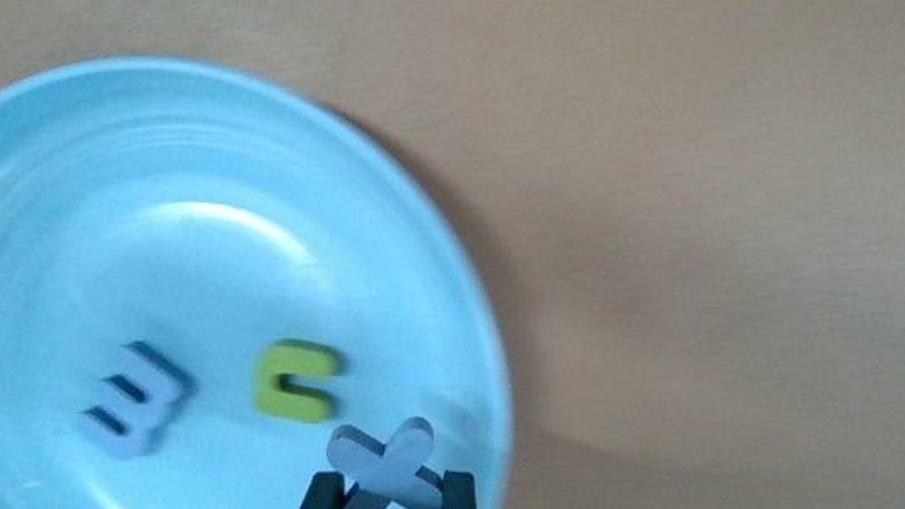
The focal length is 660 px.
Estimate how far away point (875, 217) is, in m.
0.185
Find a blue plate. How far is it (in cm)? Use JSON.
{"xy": [176, 206], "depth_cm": 20.0}
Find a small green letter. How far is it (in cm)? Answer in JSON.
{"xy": [284, 360], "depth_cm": 19.9}
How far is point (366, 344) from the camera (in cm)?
19.9
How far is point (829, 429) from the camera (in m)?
0.197
